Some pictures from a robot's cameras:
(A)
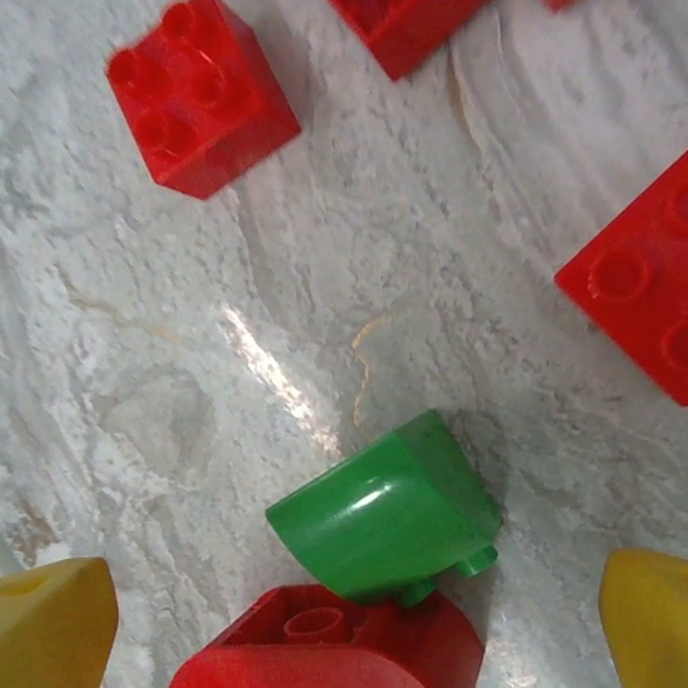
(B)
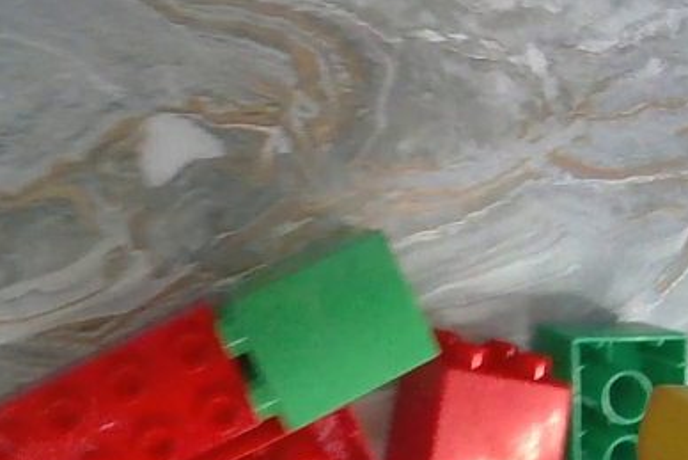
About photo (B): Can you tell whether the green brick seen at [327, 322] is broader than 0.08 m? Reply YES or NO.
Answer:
NO
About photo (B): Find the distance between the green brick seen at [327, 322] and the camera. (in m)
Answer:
I'd estimate 0.155 m.
